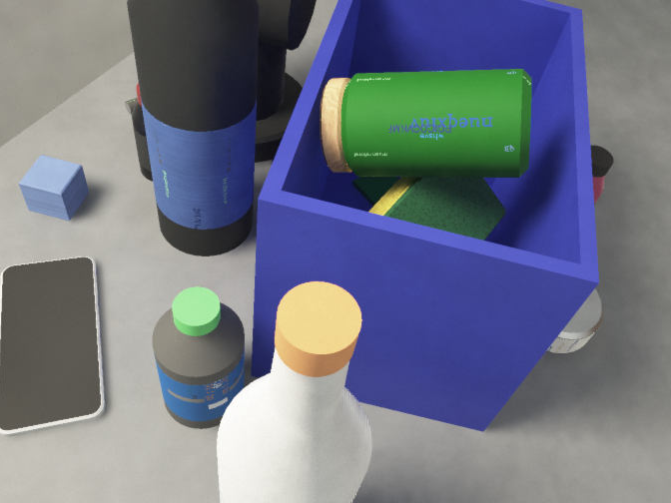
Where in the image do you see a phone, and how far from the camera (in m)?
(48, 346), 0.524 m

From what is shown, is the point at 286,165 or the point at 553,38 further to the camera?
the point at 553,38

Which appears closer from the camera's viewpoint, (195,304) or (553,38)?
(195,304)

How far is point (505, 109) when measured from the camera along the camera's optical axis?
39.5 cm

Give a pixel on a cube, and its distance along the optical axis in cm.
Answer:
[54, 188], 58.4 cm

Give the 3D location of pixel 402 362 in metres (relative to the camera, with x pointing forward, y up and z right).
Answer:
(0.470, -0.082, 0.050)

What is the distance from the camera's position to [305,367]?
226 mm

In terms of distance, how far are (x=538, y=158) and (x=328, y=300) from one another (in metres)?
0.354

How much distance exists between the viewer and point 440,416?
0.524 meters

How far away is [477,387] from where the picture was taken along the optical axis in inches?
18.73

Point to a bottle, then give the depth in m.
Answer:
[300,410], 0.254 m

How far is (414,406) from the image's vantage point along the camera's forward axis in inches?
20.47

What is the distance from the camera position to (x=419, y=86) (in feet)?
1.363

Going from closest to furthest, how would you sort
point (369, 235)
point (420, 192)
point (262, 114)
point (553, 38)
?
point (369, 235) → point (420, 192) → point (553, 38) → point (262, 114)

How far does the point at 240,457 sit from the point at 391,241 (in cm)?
14.6

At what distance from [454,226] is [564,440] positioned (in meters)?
0.217

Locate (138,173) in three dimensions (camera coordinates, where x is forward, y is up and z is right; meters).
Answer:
(0.658, 0.079, -0.198)

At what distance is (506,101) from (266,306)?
0.212 m

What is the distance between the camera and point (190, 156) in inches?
19.83

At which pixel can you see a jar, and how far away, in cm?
[428, 124], 40.9 cm

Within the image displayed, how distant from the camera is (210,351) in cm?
43.3
